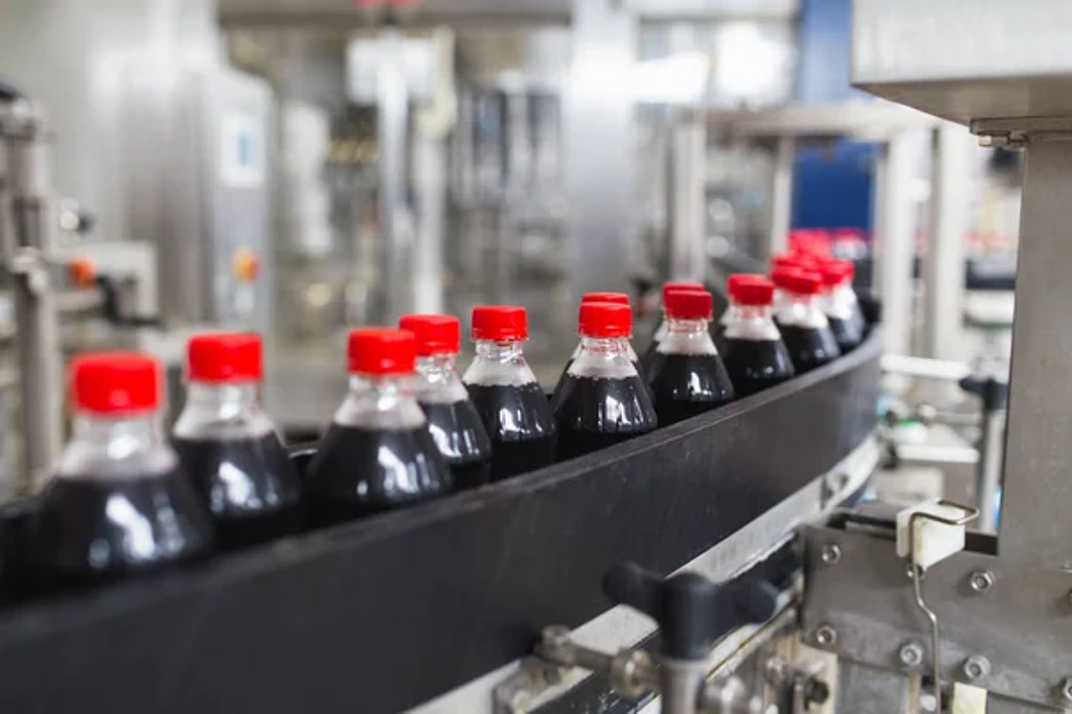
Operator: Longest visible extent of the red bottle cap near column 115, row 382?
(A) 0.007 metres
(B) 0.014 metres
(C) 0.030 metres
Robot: (C)
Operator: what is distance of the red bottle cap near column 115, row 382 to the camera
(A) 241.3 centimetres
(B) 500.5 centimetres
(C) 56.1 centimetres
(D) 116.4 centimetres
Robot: (C)
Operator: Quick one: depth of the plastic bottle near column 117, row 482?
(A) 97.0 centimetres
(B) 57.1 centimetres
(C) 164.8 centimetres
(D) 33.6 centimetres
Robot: (B)
